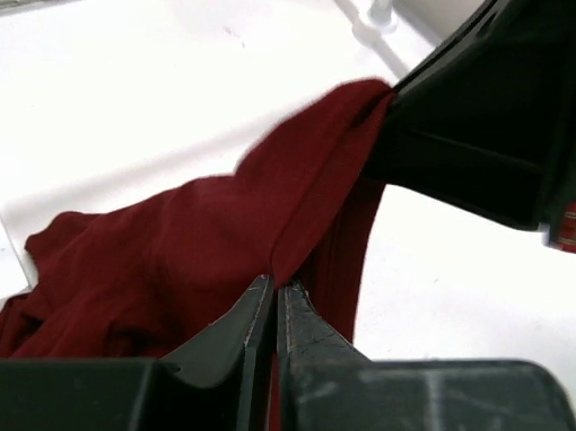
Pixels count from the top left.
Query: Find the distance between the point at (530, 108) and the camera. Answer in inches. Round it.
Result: Its depth is about 5 inches.
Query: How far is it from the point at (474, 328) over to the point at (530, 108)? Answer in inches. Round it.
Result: Just about 13 inches.
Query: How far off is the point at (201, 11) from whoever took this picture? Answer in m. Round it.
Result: Roughly 0.59 meters.
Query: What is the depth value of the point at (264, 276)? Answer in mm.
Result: 142 millimeters from the camera.
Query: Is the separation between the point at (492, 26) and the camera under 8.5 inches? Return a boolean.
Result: true
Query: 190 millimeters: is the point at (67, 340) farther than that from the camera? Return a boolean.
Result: true
